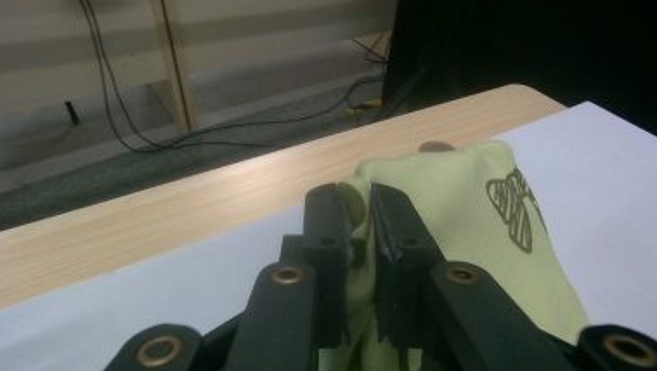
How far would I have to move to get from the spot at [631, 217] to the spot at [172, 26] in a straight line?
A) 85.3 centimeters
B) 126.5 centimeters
B)
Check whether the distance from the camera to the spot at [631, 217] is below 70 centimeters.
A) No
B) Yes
B)
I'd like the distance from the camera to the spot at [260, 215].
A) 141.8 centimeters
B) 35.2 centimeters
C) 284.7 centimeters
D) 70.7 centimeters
B)
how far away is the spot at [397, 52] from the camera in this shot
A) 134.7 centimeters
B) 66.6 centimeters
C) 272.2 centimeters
A)
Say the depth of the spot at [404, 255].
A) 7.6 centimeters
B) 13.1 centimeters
A)
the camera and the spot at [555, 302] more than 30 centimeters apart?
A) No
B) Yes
A)
